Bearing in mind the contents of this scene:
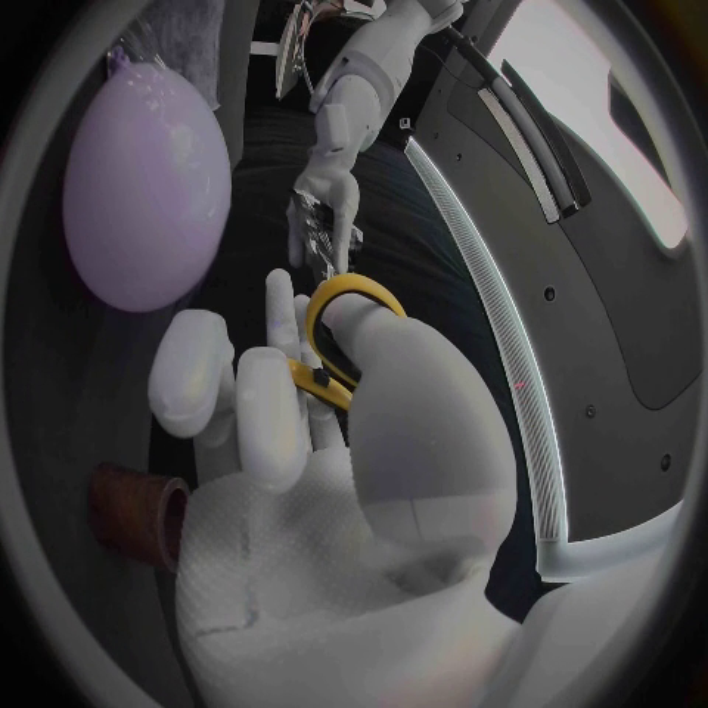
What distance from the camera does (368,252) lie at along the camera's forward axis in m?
1.036

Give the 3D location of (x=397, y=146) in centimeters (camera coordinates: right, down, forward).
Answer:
(63.6, -218.8, 204.1)

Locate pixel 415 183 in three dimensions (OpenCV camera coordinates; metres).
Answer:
(0.680, -1.406, 1.705)

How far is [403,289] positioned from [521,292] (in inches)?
34.64

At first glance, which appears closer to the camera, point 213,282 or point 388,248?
point 213,282

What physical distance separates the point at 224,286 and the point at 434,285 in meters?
1.155

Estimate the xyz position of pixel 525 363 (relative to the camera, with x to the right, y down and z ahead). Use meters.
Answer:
(1.163, 0.055, 1.003)

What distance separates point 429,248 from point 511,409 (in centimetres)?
107.8

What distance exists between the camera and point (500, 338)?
1.176m

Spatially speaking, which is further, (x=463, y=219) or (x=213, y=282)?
(x=463, y=219)

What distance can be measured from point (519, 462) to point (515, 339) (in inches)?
25.52

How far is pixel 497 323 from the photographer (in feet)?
3.929

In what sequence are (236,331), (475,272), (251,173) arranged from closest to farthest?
(236,331)
(251,173)
(475,272)

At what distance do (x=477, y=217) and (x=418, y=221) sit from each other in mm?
528

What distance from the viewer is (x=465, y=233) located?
1420 mm

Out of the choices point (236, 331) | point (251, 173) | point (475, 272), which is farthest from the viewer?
point (475, 272)

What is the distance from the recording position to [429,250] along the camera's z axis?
1.307 metres

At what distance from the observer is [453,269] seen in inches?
53.06

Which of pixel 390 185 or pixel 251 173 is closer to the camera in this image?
pixel 251 173

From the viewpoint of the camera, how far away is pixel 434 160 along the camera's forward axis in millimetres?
1659

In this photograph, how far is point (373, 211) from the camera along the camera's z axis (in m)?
1.214

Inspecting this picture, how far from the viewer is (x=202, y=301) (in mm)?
633

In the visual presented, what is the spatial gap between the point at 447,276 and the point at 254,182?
4.470 ft
